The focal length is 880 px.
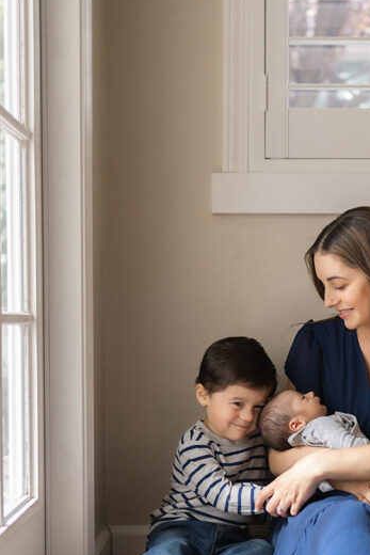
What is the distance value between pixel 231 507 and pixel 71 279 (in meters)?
0.62

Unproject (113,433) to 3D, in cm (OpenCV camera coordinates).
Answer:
(-19, 42, 235)

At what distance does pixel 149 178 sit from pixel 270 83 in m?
0.40

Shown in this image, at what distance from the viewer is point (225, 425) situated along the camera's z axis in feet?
6.77

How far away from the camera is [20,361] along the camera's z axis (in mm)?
1794

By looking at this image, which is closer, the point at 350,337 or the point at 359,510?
the point at 359,510

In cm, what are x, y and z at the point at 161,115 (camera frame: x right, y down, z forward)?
(-6, -42, 236)

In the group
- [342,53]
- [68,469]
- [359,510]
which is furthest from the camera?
[342,53]

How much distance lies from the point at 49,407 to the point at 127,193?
0.67 meters

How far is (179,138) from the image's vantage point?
2356 mm

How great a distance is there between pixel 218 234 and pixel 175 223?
115 mm

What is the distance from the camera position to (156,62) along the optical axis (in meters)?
2.37

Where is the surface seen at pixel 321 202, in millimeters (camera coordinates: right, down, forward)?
(355, -194, 2302)

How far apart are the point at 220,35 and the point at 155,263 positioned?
2.01ft

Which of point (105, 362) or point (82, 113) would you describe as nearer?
point (82, 113)

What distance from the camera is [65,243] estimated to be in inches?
77.0

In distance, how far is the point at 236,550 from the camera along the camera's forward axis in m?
1.96

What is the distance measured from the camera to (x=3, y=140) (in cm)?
171

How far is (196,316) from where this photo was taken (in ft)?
7.69

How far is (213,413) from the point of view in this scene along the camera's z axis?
2080 mm

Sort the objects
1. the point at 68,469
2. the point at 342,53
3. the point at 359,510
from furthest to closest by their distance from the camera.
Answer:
the point at 342,53, the point at 68,469, the point at 359,510

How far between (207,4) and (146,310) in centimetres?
81
